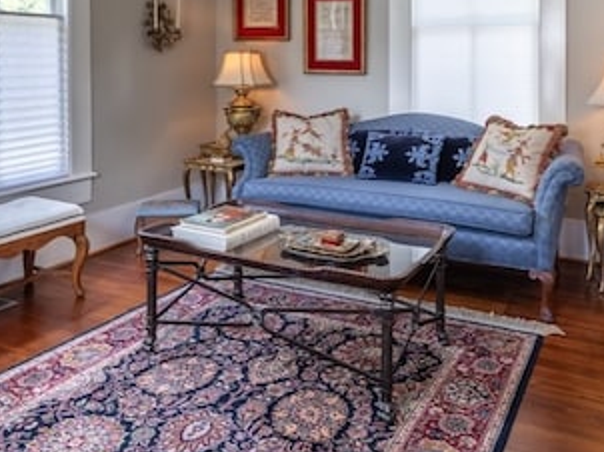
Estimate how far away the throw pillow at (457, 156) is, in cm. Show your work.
Endpoints: (458, 136), (450, 182)
Real size: about 28.5 cm
Size in pixels = sqrt((458 - 450)^2 + (182 - 136)^2) = 47 px
Focal length: about 630 px
Distance from the camera = focal length * real size / size in pixels = 630 * 28.5 / 47 = 382.0 cm
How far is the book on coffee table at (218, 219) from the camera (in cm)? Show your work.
Endpoints: (174, 231), (264, 214)
Real size: about 39.0 cm
Size in pixels = sqrt((264 - 174)^2 + (231 - 214)^2) = 92 px
Distance from the camera = focal length * real size / size in pixels = 630 * 39.0 / 92 = 267.1 cm
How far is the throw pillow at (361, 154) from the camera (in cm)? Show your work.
Endpoints: (362, 130), (362, 178)
Real size: about 31.3 cm
Size in pixels = 178 - 130 = 48 px
Distance from the camera = focal length * real size / size in pixels = 630 * 31.3 / 48 = 410.8 cm
